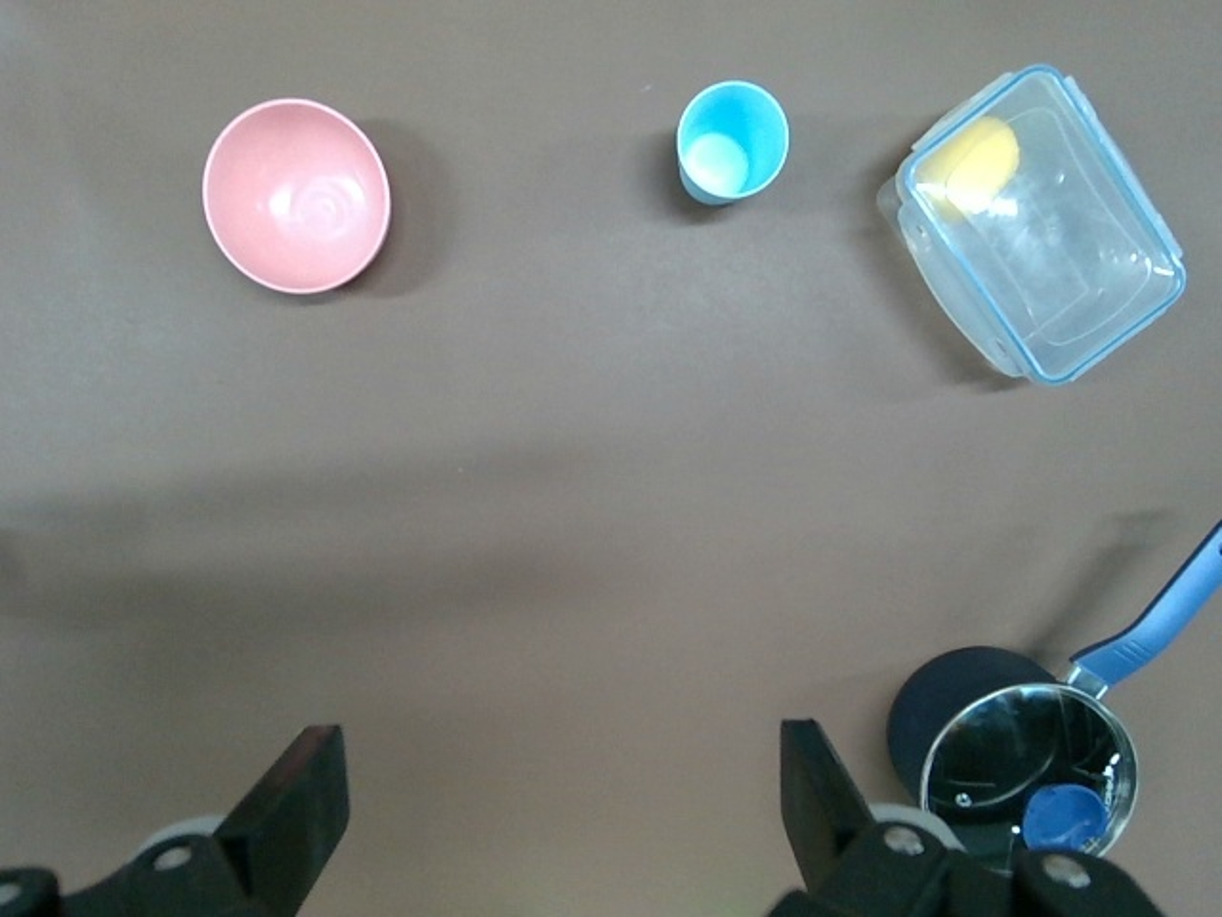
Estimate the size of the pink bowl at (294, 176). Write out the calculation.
Actual size ≈ 13.5 cm
Edge pixels: (232, 261), (360, 132)
Size in pixels = √((360 − 232)² + (261 − 132)²) = 182 px
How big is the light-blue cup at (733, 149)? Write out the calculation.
Actual size ≈ 8.6 cm
Edge pixels: (724, 83), (741, 197)
Size in pixels = √((741 − 724)² + (197 − 83)²) = 115 px
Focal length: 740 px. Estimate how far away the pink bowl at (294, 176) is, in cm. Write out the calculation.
Distance = focal length × actual size / size in pixels = 740 × 13.5 / 182 = 54.9 cm
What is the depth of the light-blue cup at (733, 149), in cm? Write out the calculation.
Distance = focal length × actual size / size in pixels = 740 × 8.6 / 115 = 55.3 cm
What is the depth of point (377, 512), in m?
0.619
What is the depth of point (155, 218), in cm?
58.0
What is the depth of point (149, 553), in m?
0.622
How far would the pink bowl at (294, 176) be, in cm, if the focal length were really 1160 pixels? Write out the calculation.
Distance = focal length × actual size / size in pixels = 1160 × 13.5 / 182 = 86.0 cm
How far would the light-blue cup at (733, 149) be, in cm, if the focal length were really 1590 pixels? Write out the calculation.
Distance = focal length × actual size / size in pixels = 1590 × 8.6 / 115 = 118.9 cm
